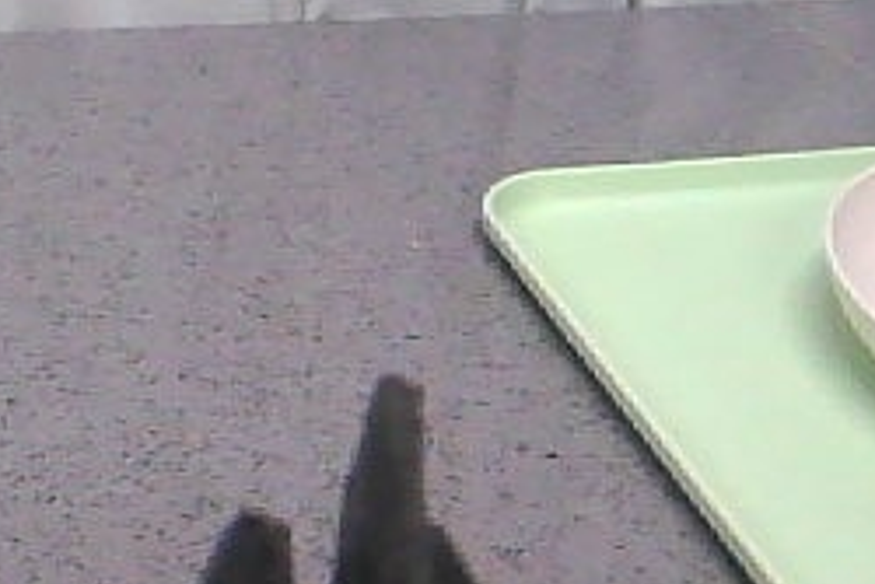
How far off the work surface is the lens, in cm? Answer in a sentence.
The camera is 26.4 centimeters above the work surface.
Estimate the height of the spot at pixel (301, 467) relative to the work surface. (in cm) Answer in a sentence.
Measured up from the work surface, the spot at pixel (301, 467) is at 0.0 centimeters.
